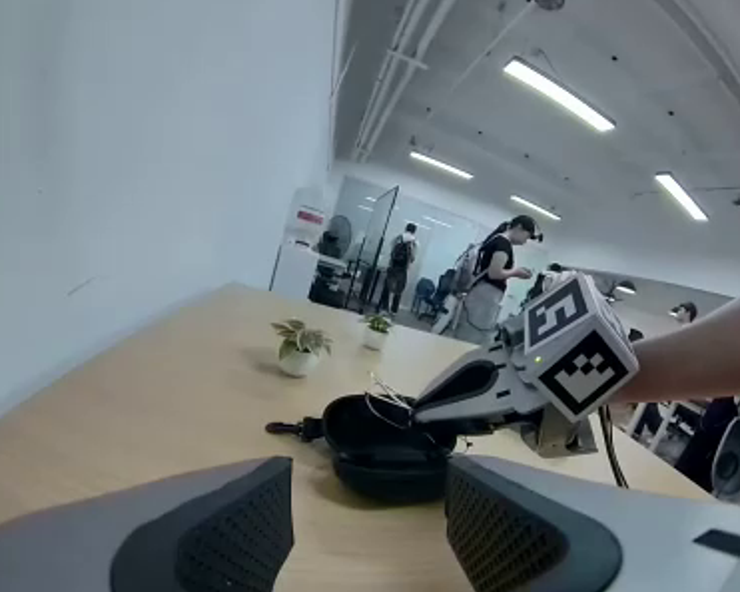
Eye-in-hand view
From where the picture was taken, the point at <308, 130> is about 1892 millimetres away.
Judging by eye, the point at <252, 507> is 79 millimetres from the camera.
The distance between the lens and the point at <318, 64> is 1420 millimetres.
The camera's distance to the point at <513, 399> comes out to 219 millimetres.
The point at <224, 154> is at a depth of 701 millimetres.
